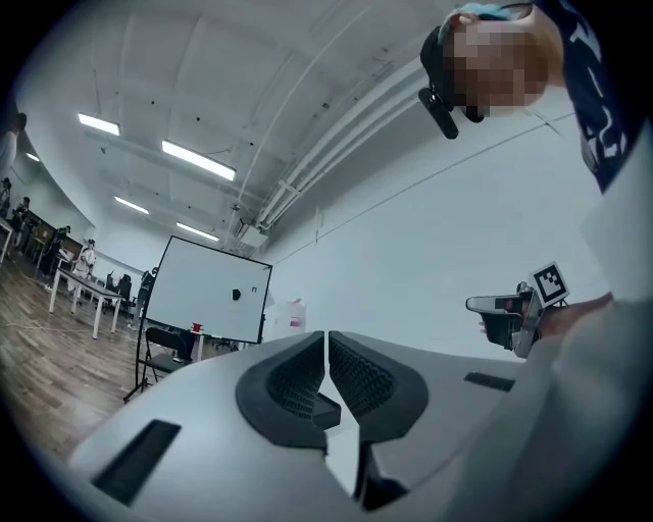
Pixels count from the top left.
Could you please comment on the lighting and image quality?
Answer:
Cool indoor lighting, fisheye distortion, dark corners, slightly soft
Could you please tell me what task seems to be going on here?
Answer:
Possibly demonstrating or testing hand-held grippers
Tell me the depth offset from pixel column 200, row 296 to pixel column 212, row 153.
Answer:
Roughly 0.86 metres.
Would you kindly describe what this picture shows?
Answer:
A wide, tilted view past dark gripper jaws shows a large room with a whiteboard, chairs, tables and people in the background, and a person with a blurred-out face wearing head-mounted gear on the right.
